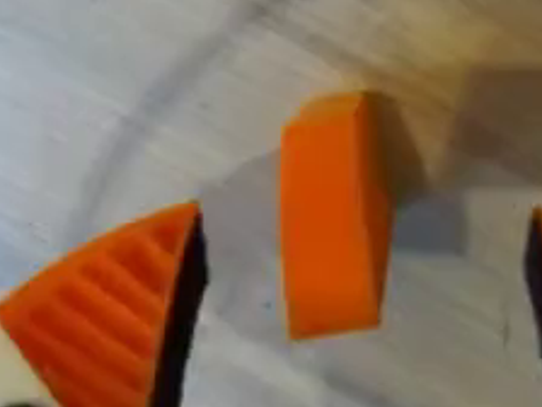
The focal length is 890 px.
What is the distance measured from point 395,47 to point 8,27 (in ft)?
0.382

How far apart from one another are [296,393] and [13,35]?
0.142 meters

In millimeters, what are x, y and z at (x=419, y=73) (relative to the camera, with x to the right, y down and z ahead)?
(44, -38, 257)

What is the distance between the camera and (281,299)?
0.282 metres

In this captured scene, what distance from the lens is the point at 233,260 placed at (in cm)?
28.1

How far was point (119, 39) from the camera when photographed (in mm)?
269

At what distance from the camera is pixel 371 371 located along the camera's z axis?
0.283 m

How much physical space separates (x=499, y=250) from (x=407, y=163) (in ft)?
0.128

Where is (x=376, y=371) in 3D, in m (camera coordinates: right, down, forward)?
(0.034, 0.054, 0.283)

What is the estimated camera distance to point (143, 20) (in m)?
0.267

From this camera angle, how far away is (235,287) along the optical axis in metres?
0.283

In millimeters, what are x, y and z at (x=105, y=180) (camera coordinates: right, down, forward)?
(-51, -7, 281)

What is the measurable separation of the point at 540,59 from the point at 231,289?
0.118 m

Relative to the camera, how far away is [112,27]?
10.59 inches

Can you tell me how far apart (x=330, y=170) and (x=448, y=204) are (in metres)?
0.074

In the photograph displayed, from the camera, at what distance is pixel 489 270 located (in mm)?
268

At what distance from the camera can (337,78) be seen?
26.2 centimetres

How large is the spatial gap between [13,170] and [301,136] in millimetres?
111
